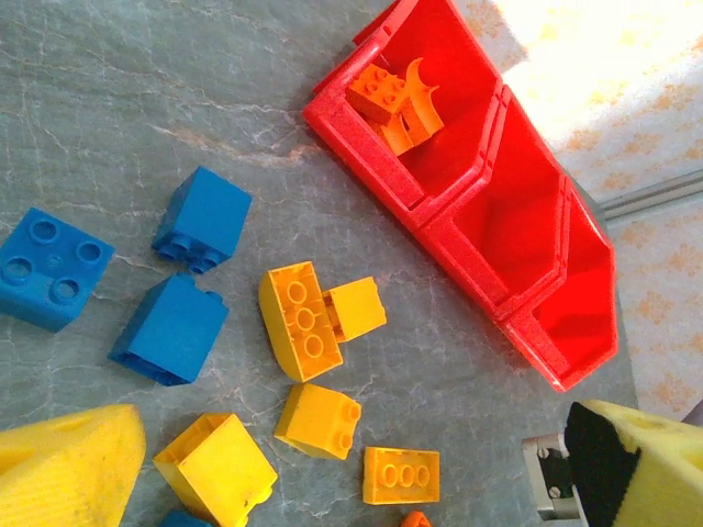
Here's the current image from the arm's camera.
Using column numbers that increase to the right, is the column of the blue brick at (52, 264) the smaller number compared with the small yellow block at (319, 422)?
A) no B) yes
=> B
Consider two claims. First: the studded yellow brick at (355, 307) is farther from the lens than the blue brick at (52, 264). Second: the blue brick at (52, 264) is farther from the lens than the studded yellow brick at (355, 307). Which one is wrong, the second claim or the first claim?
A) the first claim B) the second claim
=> B
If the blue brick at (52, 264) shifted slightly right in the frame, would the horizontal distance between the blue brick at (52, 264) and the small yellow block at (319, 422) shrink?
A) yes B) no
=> A
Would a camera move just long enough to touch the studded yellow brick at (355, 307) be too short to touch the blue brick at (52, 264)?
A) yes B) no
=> B
